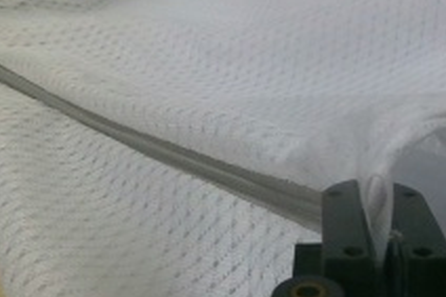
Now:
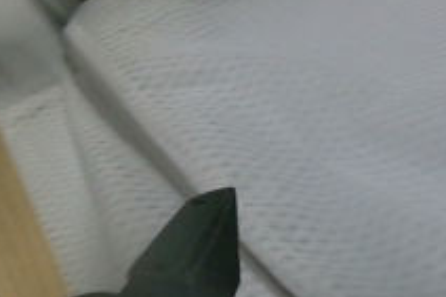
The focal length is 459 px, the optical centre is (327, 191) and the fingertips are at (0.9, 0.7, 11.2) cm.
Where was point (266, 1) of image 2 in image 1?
[137, 2]
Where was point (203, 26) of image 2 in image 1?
[73, 15]
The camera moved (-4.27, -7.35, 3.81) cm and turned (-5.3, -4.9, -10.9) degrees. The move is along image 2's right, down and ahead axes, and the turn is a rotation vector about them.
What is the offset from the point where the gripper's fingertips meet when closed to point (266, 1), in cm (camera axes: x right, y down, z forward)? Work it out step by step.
Same point in image 1: (137, 2)
Lens distortion: small
Without the rotation = (137, 2) rotated by (5.3, 4.9, 10.9) degrees = (217, -73)
Parallax in y = -73 - 1 = -74 px
Pixels from centre = -73 - 191 = -264 px
Depth = (focal length · move down - pixels from centre · move ahead) / parallax = (459 · (-7.35) - (-264) · 3.81) / (-74) = (-3373.65 - (-1005.84)) / (-74) = -2367.81 / (-74) = 32.0 cm
Right of the camera = (x - centre x) · depth / focal length = (266 - 327) · 32.0 / 459 = -4.3 cm
Down from the camera = (y - centre y) · depth / focal length = (1 - 191) · 32.0 / 459 = -13.2 cm
From the fingertips = (right, down, depth) - fingertips = (-4.3, -13.2, 32.0) - (0.9, 0.7, 11.2) = (-5.2, -13.9, 20.8) cm
Would closing now pinch that exact spot? no
